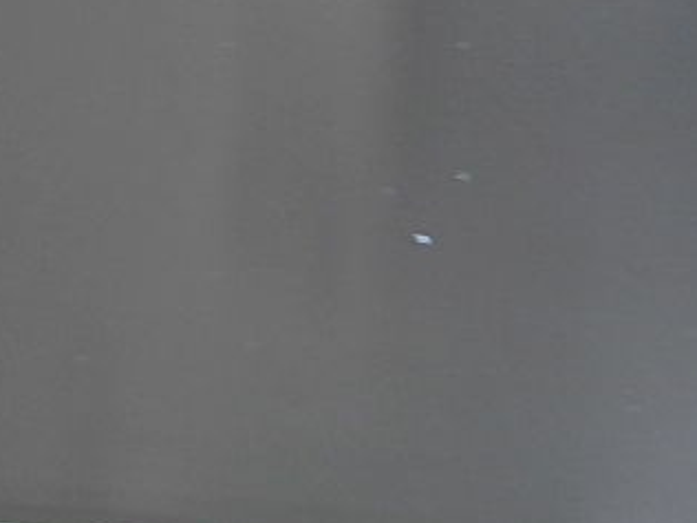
- Please report the distance between the lens and the point at (492, 338). Reply in plain English.
- Depth: 31.6 centimetres.
- how far away is the point at (682, 316) from the camera in this shot
Reply in plain English.
- Around 30.6 centimetres.
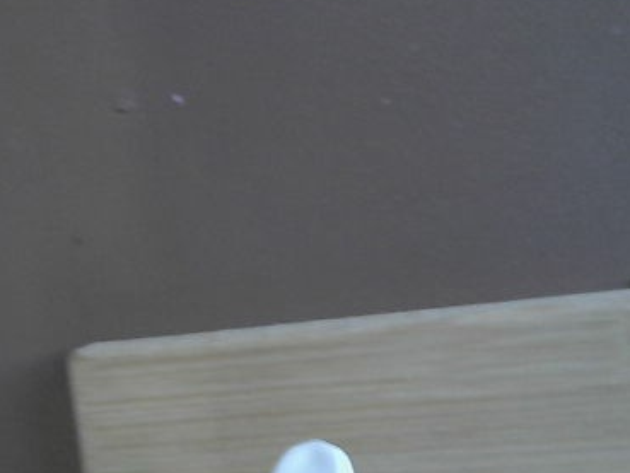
- Please report the distance between the lens and the point at (115, 212). Reply in plain English.
- Depth: 24.6 centimetres.
- how far away is the point at (373, 110) from the camera in this shot
Reply in plain English.
- Around 23.1 centimetres.
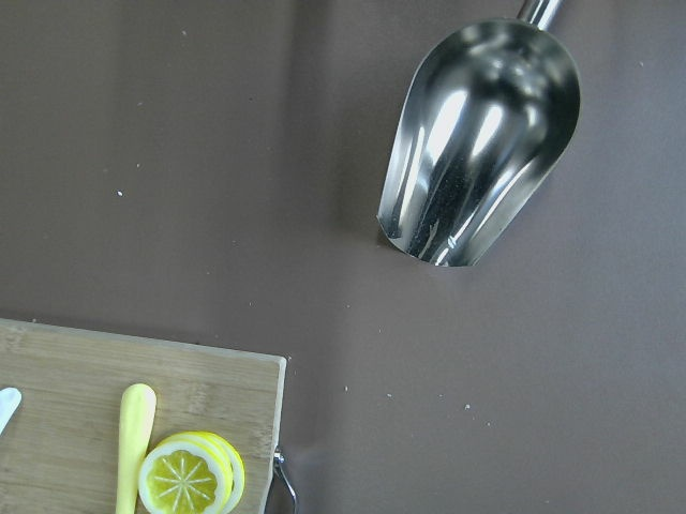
- Please report the distance between the lens and the point at (654, 97). Reply in plain English.
- Depth: 31.3 centimetres.
- how far away is the point at (70, 299) from the camera in this shot
Reply in plain English.
- Around 35.1 centimetres.
